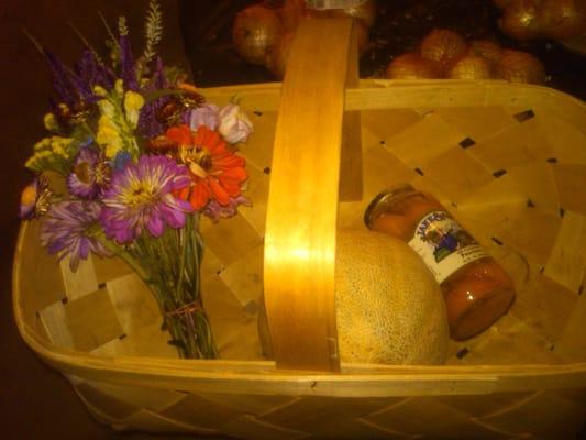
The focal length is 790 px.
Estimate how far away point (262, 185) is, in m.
0.952
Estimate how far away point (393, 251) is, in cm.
77.2
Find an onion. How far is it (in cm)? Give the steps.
Position in the image: (255, 33)
Opposite edges: (247, 61), (263, 7)
Size in pixels = √((263 − 247)² + (61 − 7)²) = 56 px
True size ≈ 8.2 cm
Distance from the camera = focal length × true size ÷ size in pixels = 790 × 8.2 ÷ 56 = 115.7 cm
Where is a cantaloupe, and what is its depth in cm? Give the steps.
Position in the image: (384, 303)
Opposite edges: (338, 259), (443, 360)
Size in pixels = √((443 − 338)² + (360 − 259)²) = 146 px
True size ≈ 13.7 cm
Distance from the camera = focal length × true size ÷ size in pixels = 790 × 13.7 ÷ 146 = 74.1 cm
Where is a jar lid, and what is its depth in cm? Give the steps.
Position in the image: (385, 201)
Opposite edges: (364, 219), (410, 184)
Size in pixels = √((410 − 364)² + (219 − 184)²) = 58 px
True size ≈ 6.5 cm
Distance from the camera = focal length × true size ÷ size in pixels = 790 × 6.5 ÷ 58 = 88.5 cm
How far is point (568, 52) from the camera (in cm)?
111.9
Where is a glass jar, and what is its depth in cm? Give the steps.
Position in the image: (445, 257)
Opposite edges: (387, 190), (498, 318)
Size in pixels = √((498 − 387)² + (318 − 190)²) = 169 px
True size ≈ 17.6 cm
Distance from the camera = focal length × true size ÷ size in pixels = 790 × 17.6 ÷ 169 = 82.3 cm
